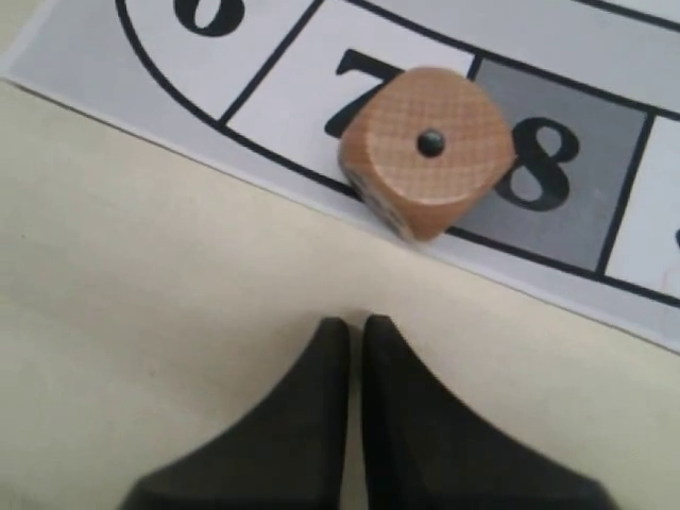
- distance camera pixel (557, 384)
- 125 mm
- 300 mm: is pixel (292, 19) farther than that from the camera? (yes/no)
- no
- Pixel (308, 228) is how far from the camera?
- 130 mm
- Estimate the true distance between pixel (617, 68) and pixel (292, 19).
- 84 mm
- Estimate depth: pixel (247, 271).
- 129 mm
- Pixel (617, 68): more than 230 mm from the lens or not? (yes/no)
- no
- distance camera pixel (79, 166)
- 132 mm
